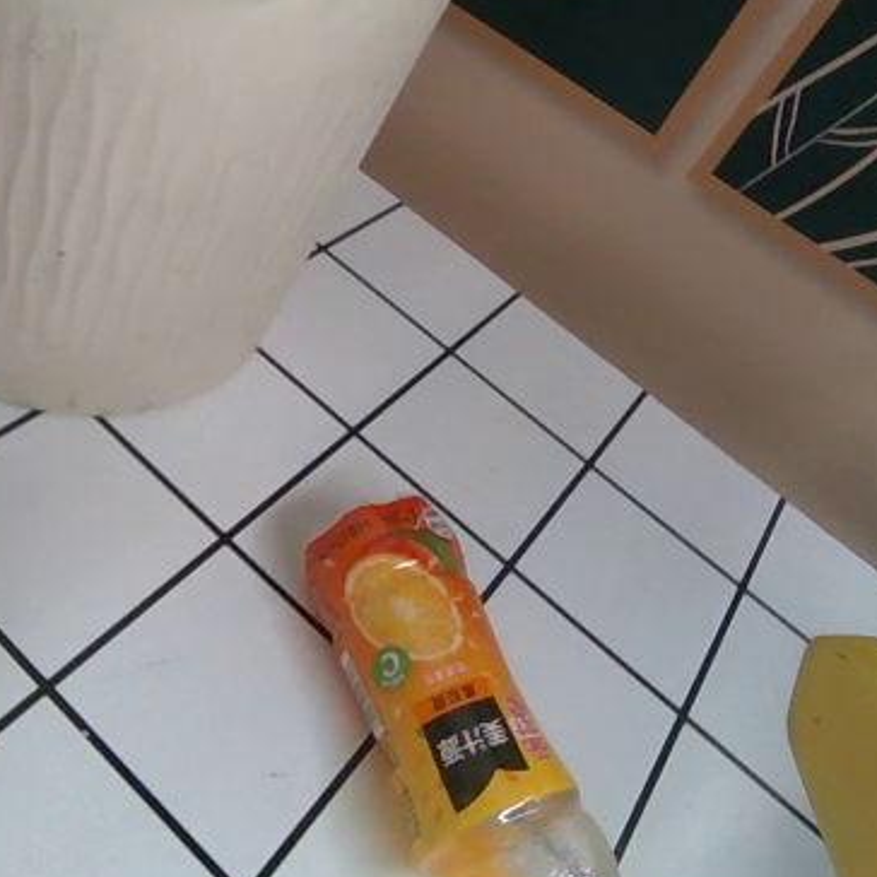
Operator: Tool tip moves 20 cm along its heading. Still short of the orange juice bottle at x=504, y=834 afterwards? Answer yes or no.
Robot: No
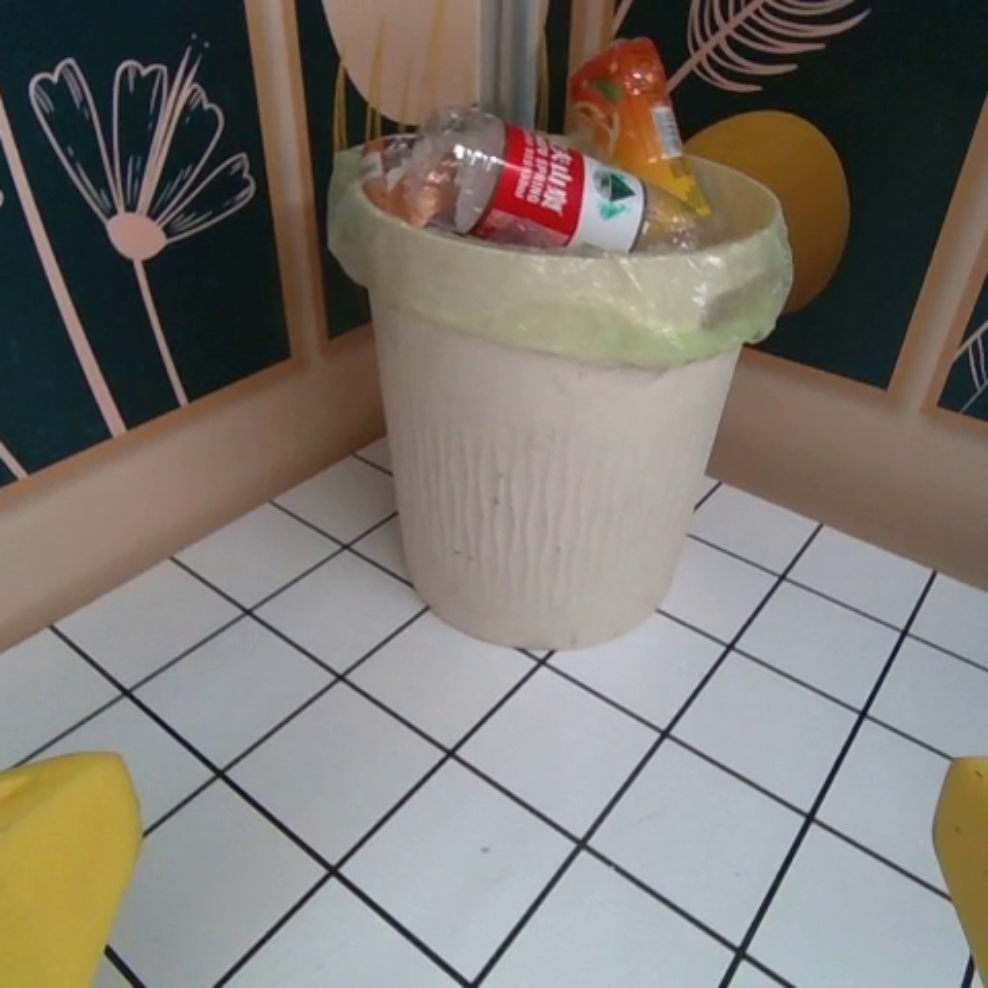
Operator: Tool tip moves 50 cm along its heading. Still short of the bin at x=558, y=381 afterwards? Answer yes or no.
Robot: No
